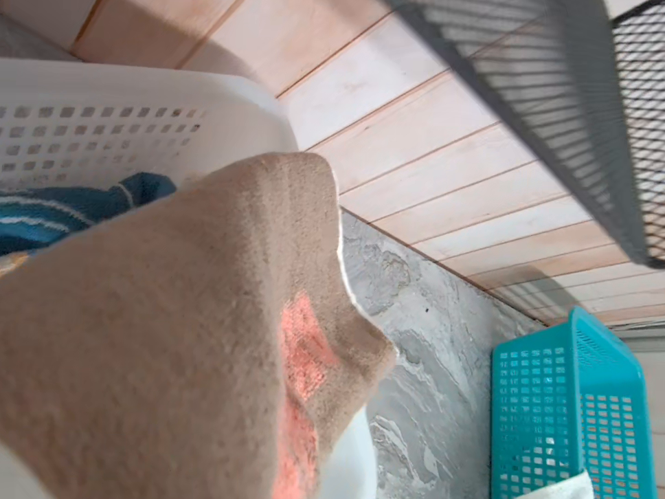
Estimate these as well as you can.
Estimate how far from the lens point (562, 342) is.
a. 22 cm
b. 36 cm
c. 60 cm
c
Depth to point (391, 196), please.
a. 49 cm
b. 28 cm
a
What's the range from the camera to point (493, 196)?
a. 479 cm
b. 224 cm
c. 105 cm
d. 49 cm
d
